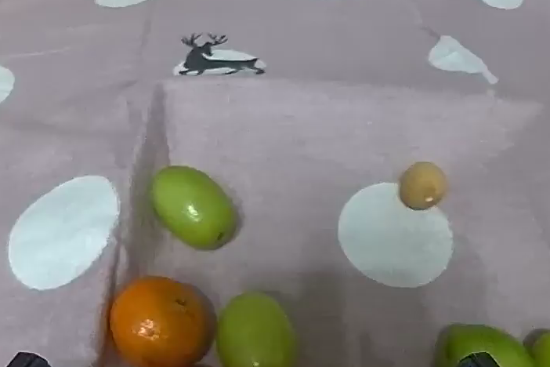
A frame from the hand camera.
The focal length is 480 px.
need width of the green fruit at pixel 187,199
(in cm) 3.4 centimeters
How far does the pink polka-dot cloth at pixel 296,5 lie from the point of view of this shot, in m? 0.430 meters
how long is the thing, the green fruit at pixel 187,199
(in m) 0.052 meters
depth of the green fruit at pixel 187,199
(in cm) 24.4 centimeters
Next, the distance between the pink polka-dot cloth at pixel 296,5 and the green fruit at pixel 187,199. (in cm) 27.8 centimeters
